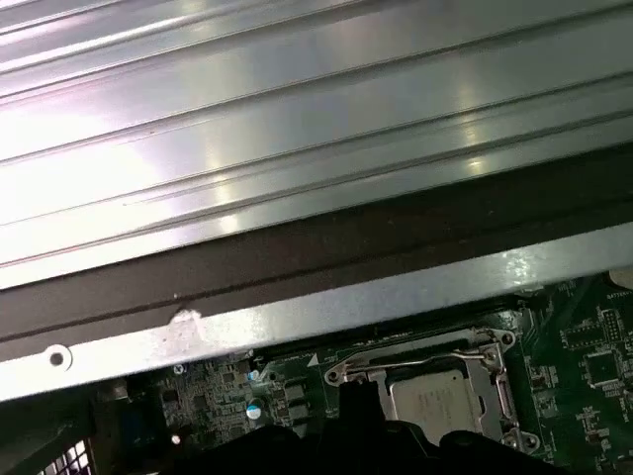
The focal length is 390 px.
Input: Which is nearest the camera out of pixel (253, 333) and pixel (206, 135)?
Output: Should be pixel (253, 333).
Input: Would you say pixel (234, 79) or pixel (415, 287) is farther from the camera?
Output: Pixel (234, 79), it's more distant.
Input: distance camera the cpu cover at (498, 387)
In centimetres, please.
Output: Close to 20 cm.
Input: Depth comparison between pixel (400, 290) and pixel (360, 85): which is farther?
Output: The farther one is pixel (360, 85).
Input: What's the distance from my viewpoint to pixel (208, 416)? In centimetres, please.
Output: About 21 cm.
